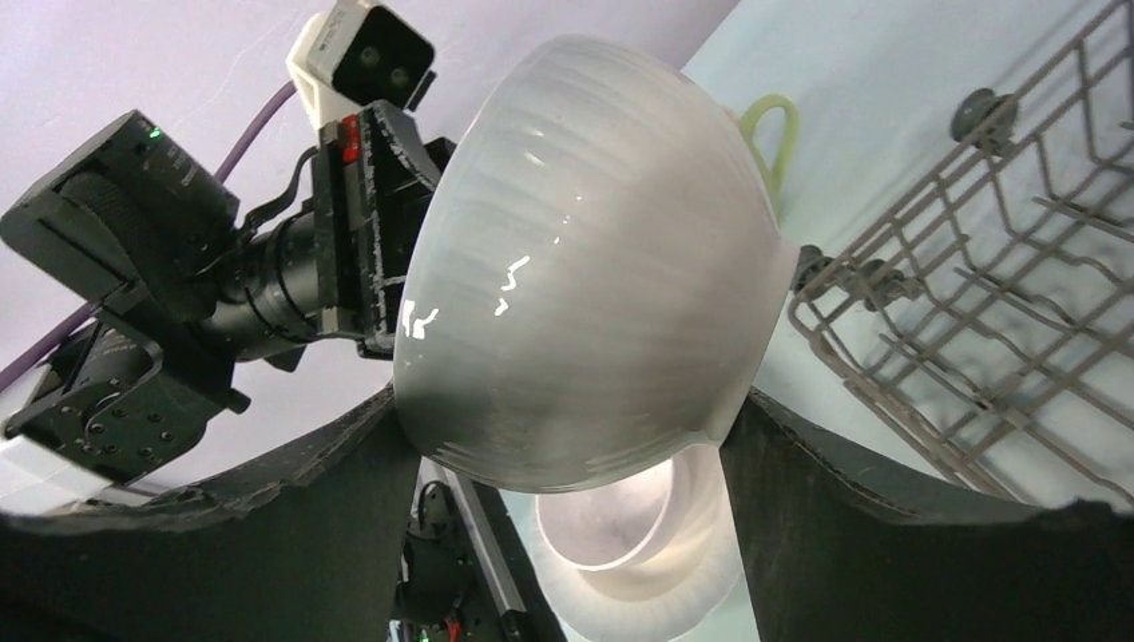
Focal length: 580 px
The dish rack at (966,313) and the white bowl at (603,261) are 32.4 cm apart.
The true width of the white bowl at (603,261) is 7.3 cm.
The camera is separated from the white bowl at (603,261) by 10.4 cm.
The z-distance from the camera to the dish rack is 33.6 cm.
